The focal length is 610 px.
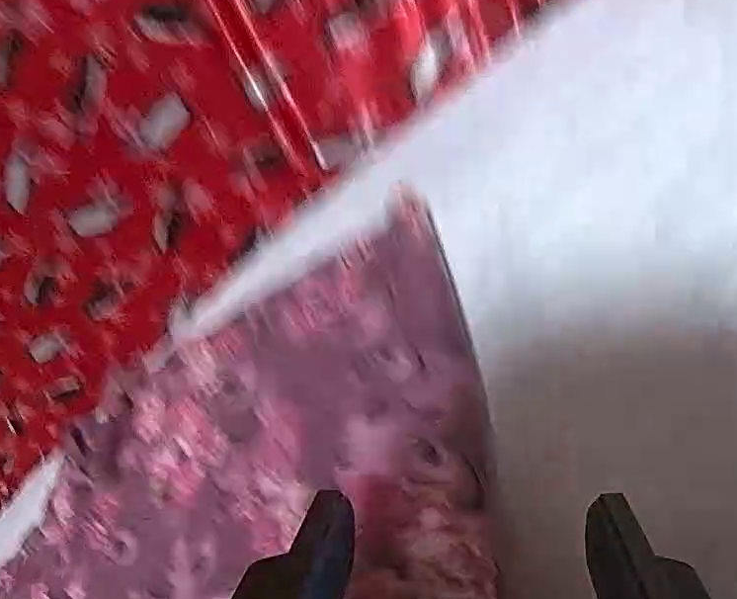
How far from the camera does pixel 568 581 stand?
12.5 centimetres

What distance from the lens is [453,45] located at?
31.9 centimetres

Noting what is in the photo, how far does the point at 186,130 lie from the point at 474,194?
19.6 centimetres

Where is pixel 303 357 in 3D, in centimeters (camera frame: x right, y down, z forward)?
(-2.4, 2.1, 21.8)

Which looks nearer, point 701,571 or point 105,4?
point 701,571

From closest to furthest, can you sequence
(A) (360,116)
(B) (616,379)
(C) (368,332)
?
(B) (616,379)
(C) (368,332)
(A) (360,116)

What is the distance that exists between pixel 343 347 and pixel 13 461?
50.3cm

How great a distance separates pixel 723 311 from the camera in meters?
0.128

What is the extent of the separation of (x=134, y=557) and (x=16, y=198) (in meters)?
0.246

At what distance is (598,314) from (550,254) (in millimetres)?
31

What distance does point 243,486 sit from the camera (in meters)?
0.208

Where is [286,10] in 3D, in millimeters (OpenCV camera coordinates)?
(-48, -153, 295)

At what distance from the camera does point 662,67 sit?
18.2 centimetres

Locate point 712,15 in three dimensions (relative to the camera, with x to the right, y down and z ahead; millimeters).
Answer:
(120, -106, 176)

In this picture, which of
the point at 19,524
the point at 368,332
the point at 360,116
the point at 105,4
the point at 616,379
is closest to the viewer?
the point at 616,379

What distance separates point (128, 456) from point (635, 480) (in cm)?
23.6

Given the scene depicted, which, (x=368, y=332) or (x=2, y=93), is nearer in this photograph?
(x=368, y=332)

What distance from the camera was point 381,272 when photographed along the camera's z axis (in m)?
0.213

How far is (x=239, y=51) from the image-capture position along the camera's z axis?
30.8 centimetres

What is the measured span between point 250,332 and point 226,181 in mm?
147

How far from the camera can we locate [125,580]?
234 mm

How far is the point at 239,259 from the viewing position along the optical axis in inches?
16.07

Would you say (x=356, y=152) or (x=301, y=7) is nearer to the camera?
(x=301, y=7)
